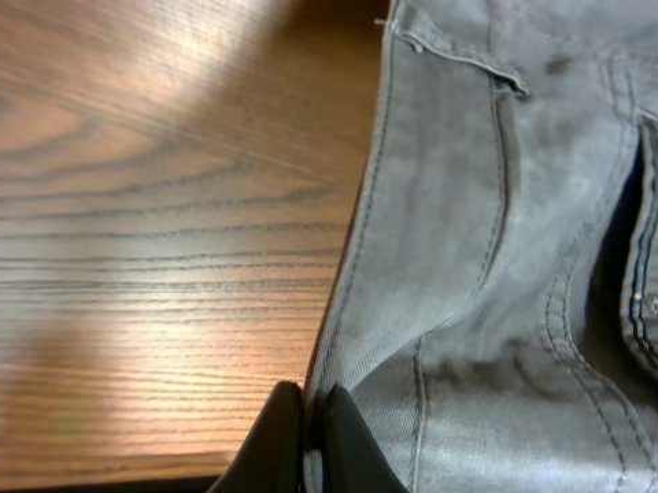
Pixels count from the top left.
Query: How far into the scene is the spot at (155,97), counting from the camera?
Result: 18 centimeters.
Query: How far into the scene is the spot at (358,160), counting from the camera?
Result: 23 centimeters.
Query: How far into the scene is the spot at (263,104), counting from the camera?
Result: 20 centimeters.
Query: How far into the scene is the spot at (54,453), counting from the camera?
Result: 23 centimeters.
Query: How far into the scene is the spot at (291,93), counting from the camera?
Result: 20 centimeters.
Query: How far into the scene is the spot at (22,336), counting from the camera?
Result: 20 centimeters.
